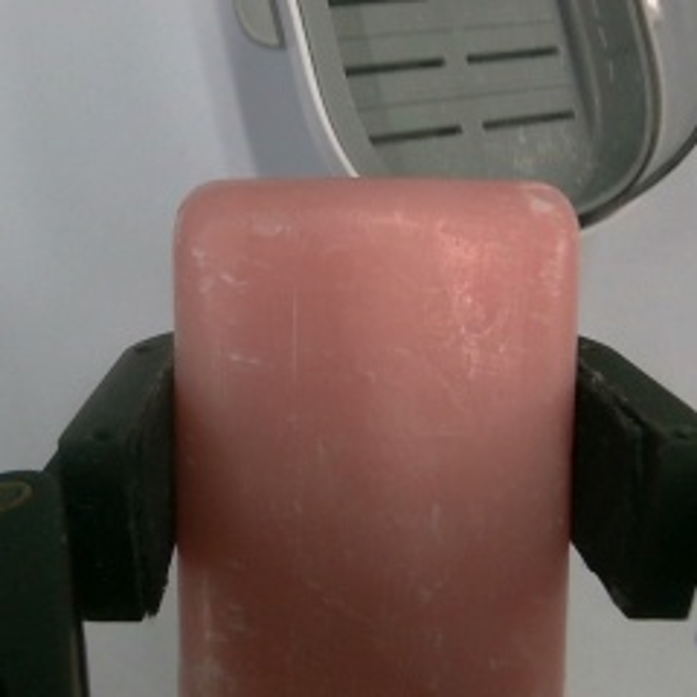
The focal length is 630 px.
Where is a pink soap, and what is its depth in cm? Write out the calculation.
Position in the image: (376, 291)
Opposite edges: (178, 438), (570, 438)
Apparent size = 570 − 178 = 392 px
Actual size ≈ 5.1 cm
Distance = focal length × actual size ÷ apparent size = 630 × 5.1 ÷ 392 = 8.2 cm
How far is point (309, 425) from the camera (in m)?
0.078
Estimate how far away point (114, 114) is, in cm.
18.6
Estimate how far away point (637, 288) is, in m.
0.180
